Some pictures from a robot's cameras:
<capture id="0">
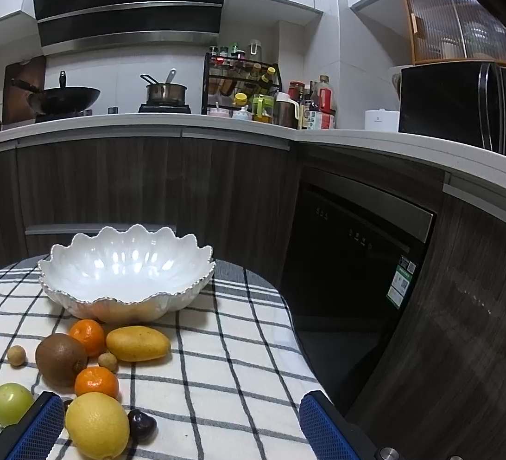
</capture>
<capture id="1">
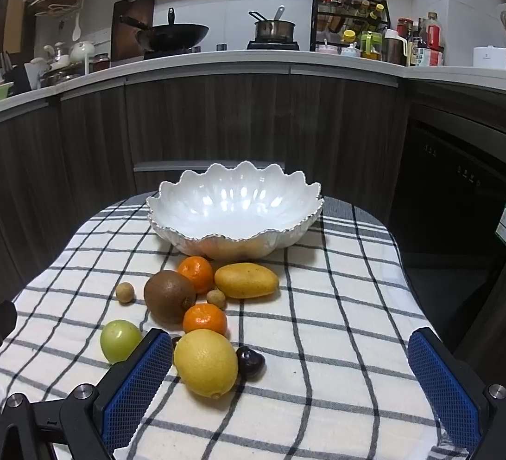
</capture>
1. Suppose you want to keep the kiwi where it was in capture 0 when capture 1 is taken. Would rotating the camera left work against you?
yes
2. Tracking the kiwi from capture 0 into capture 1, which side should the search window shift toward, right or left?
right
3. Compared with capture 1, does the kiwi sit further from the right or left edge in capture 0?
right
